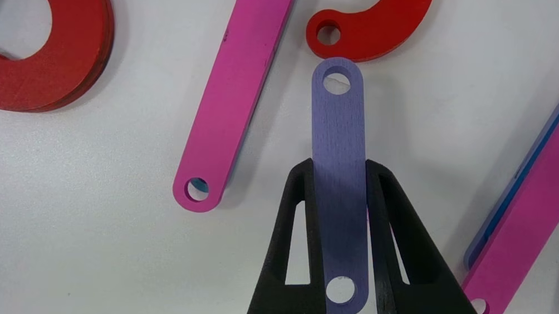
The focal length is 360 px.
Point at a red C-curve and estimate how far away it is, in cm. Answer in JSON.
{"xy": [373, 25], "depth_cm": 14.2}
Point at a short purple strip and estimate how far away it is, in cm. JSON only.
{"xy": [338, 152], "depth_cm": 12.1}
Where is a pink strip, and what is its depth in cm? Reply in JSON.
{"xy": [238, 91], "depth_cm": 14.2}
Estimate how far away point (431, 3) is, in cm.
14.1
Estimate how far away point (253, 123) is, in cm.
15.2
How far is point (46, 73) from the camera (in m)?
0.141
